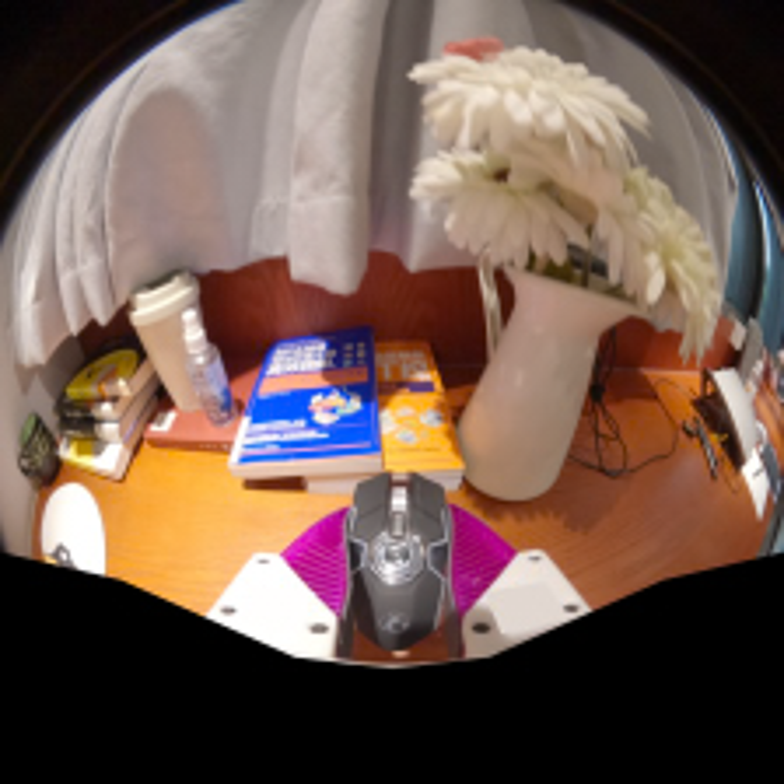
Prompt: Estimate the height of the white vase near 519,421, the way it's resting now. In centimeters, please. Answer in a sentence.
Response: As it sits, the white vase near 519,421 is 21.2 cm tall.

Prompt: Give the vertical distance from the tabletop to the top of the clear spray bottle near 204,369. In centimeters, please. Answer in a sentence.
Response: Measured up from the tabletop, the highest point of the clear spray bottle near 204,369 is at 15.4 cm.

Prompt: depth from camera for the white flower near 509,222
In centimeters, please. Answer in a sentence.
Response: The white flower near 509,222 lies at roughly 12.9 cm from the camera.

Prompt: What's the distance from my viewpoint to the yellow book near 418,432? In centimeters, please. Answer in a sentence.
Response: From the lens, the yellow book near 418,432 is about 30.2 cm away.

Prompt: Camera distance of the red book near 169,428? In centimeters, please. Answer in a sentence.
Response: Along the camera's viewing axis, the red book near 169,428 is 30.2 cm out.

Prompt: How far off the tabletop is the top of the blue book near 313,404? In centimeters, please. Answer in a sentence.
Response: Measured up from the tabletop, the highest point of the blue book near 313,404 is at 6.2 cm.

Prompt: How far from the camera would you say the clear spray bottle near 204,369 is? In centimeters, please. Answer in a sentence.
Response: From the lens, the clear spray bottle near 204,369 is about 26.4 cm away.

